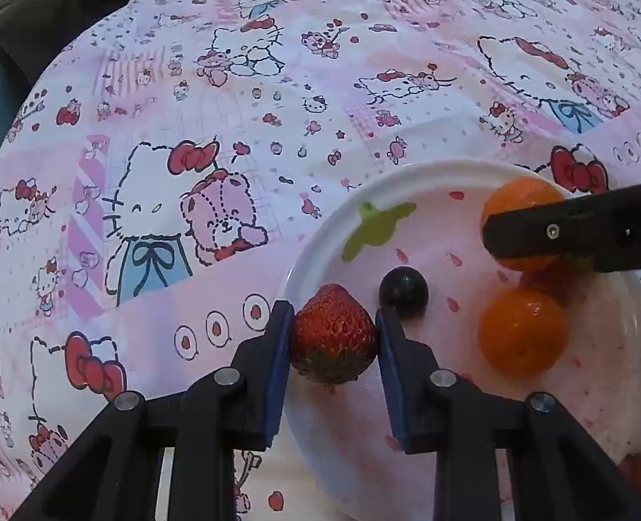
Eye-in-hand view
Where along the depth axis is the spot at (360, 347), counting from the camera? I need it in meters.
0.108

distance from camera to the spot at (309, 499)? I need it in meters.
0.122

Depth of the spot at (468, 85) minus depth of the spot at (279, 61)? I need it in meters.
-0.053

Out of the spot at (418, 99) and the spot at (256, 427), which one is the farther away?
spot at (418, 99)

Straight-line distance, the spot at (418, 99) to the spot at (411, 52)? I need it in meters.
0.074

